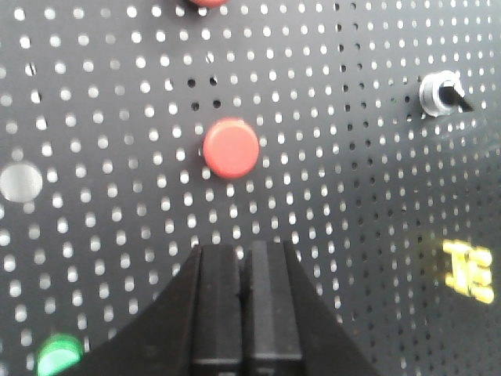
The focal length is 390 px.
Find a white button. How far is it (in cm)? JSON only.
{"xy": [19, 182], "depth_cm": 22.9}
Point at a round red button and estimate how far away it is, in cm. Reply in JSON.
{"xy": [231, 148], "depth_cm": 25.6}
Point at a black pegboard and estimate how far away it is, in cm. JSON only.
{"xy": [352, 204], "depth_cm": 32.3}
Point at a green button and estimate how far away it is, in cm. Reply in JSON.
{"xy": [59, 353], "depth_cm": 23.2}
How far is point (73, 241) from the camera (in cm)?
24.0
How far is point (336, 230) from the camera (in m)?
0.317
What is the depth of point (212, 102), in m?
0.270
